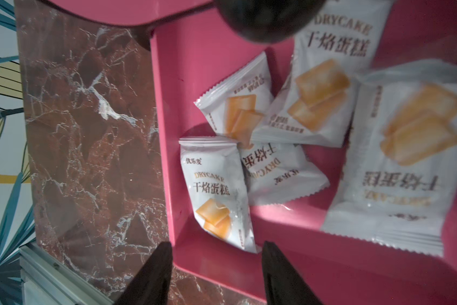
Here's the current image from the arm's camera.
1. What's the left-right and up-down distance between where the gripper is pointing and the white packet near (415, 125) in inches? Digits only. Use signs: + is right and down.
[+3.3, -2.4]
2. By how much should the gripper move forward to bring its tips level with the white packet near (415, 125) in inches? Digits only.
0.4
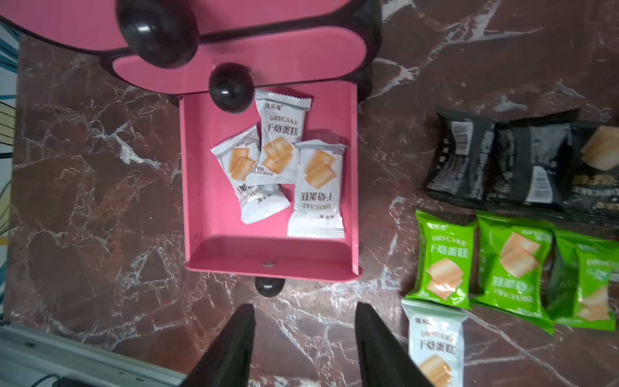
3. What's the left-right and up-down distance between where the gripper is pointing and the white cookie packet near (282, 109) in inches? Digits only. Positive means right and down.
[-0.9, -2.3]
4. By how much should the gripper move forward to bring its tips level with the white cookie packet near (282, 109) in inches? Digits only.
6.2
